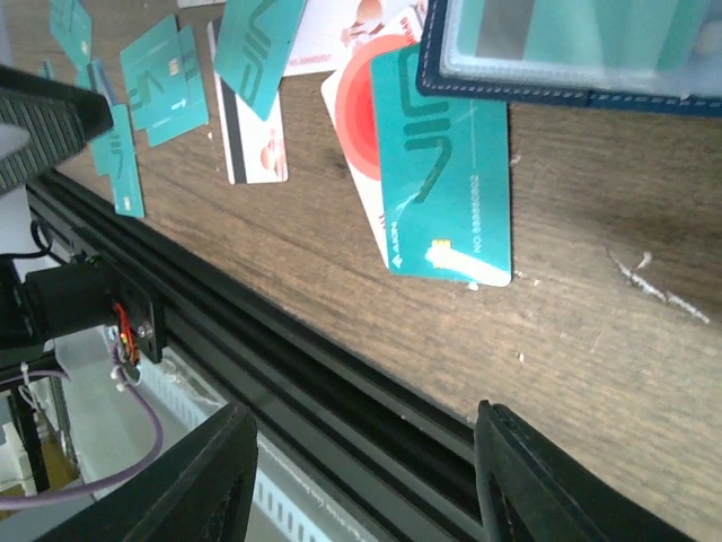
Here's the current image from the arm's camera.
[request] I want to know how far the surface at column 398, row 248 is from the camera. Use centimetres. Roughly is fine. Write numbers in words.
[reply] eighteen centimetres
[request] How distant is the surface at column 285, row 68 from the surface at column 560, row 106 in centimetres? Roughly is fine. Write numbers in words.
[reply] thirteen centimetres
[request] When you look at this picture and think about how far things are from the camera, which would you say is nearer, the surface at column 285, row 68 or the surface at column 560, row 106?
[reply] the surface at column 560, row 106
